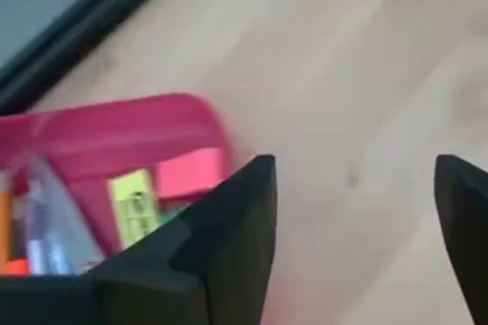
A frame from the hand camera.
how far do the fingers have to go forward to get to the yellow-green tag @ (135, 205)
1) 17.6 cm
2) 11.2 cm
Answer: 2) 11.2 cm
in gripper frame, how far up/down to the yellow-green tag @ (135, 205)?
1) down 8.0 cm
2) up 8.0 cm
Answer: 1) down 8.0 cm
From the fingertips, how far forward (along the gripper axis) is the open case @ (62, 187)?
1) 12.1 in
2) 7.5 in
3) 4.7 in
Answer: 3) 4.7 in
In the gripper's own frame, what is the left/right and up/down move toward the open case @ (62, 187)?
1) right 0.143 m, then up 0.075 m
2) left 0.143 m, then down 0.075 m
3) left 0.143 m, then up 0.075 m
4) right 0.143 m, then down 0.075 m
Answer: 2) left 0.143 m, then down 0.075 m
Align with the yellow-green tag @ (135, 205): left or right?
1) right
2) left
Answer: 2) left
